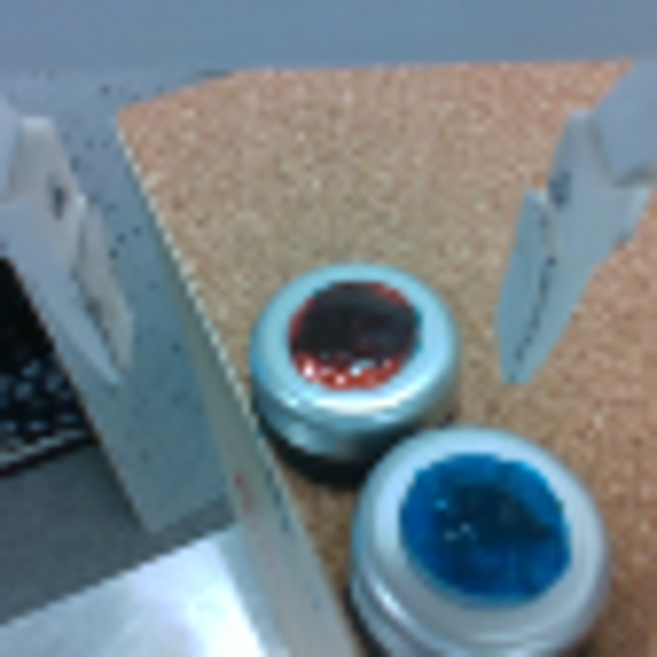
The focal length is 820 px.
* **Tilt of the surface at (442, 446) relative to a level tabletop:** 14 deg
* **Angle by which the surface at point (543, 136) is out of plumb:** 90 deg
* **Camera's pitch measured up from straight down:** 40 deg
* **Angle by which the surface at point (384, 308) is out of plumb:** 87 deg
